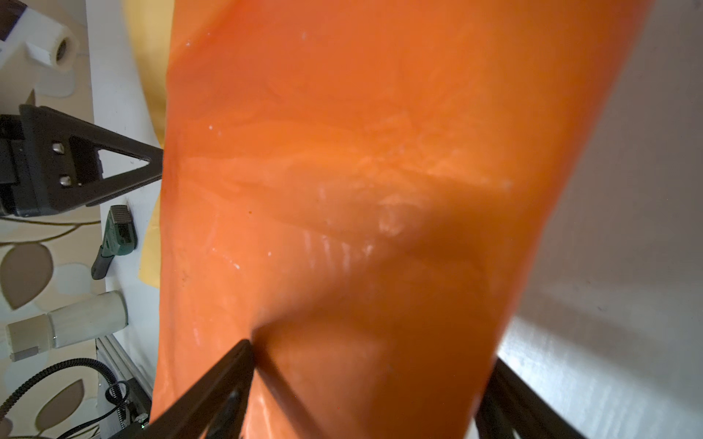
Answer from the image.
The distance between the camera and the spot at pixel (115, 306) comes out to 15.7 in.
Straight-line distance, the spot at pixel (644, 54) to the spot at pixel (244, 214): 5.7 in.
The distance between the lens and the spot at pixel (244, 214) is 3.3 in.
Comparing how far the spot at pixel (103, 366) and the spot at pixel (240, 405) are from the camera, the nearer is the spot at pixel (240, 405).
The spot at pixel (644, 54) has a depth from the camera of 3.2 in.
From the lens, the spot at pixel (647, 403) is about 3.5 in away.
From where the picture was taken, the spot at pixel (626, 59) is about 3.3 in away.
